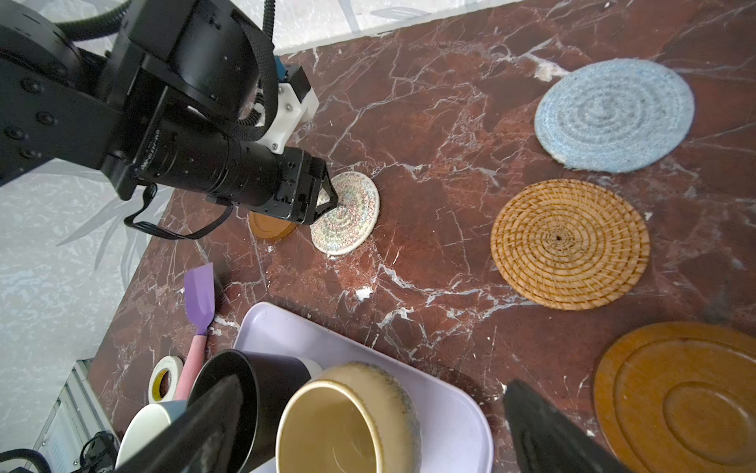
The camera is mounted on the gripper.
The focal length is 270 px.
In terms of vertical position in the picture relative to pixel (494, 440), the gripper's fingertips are further up.
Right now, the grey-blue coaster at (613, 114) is 11.7 inches from the gripper tips.
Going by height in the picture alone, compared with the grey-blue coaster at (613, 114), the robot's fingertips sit lower.
